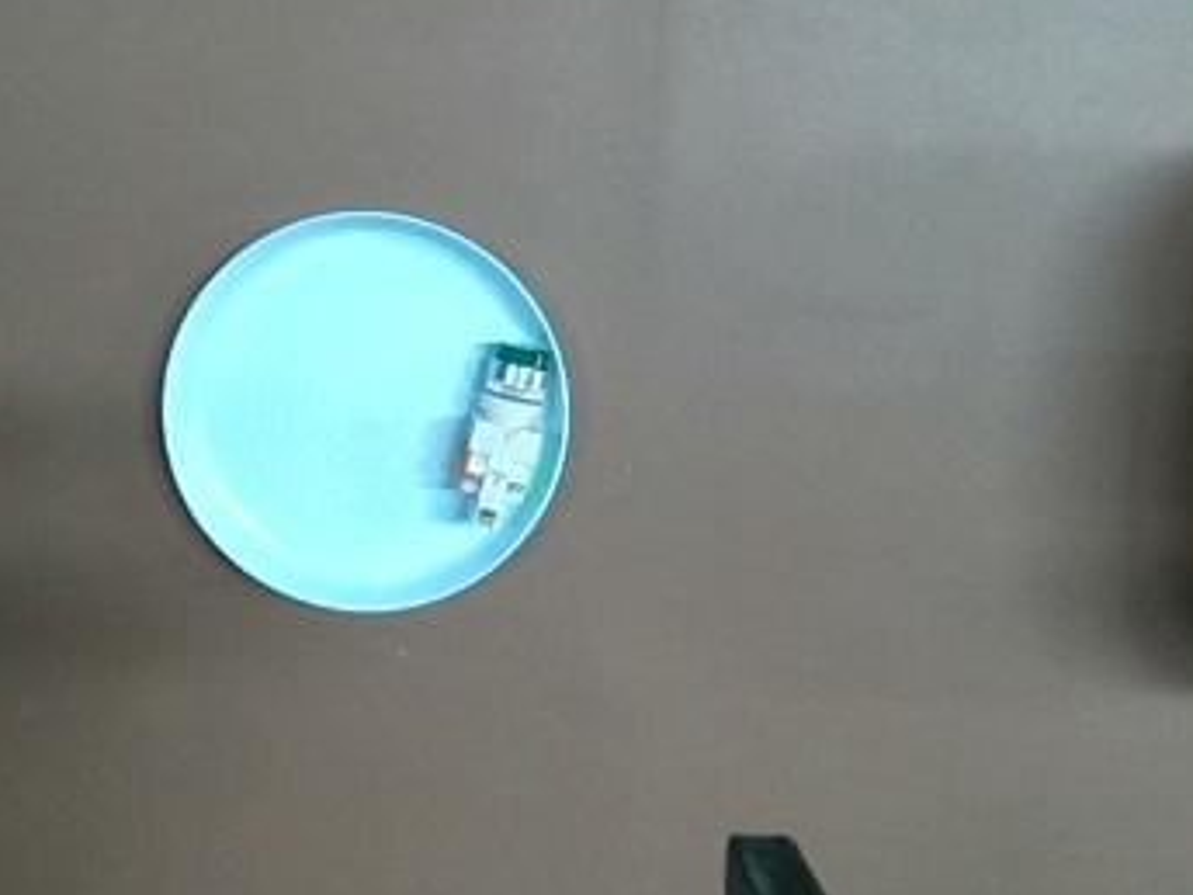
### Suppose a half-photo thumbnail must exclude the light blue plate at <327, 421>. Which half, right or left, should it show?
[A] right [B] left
[A]

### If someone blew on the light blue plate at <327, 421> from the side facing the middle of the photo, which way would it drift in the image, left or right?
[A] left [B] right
[A]

